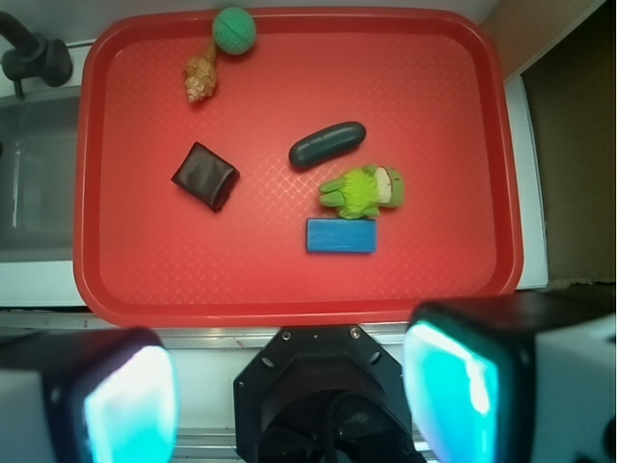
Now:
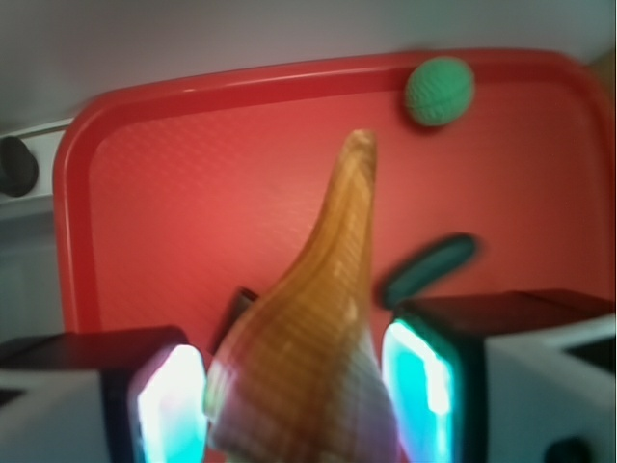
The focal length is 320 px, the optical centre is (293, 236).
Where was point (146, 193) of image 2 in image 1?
[143, 86]
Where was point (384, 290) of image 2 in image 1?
[293, 156]
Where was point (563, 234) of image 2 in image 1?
[441, 144]
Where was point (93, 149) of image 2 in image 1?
[112, 55]
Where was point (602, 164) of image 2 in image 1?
[481, 99]
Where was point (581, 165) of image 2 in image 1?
[463, 98]
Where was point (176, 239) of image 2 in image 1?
[159, 118]
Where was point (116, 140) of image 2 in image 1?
[128, 51]
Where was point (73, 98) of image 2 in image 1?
[104, 21]
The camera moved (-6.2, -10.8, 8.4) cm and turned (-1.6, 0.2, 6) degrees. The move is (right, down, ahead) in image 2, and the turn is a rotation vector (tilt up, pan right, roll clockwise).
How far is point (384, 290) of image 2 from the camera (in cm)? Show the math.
Match in image 1: (293, 156)
Lens distortion: small
Without the rotation = (293, 156) rotated by (1.6, -0.2, -6) degrees = (283, 147)
Parallax in y = 147 - 290 = -143 px
Pixels from centre = 147 - 236 = -89 px
Depth = (focal length × move down - pixels from centre × move ahead) / parallax = (320 × (-10.8) - (-89) × 8.4) / (-143) = (-3456 - (-747.6)) / (-143) = -2708.4 / (-143) = 18.9 cm
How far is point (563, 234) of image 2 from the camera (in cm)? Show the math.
Match in image 1: (441, 144)
Lens distortion: too large to triangulate
Estimated depth ≈ 21.1 cm
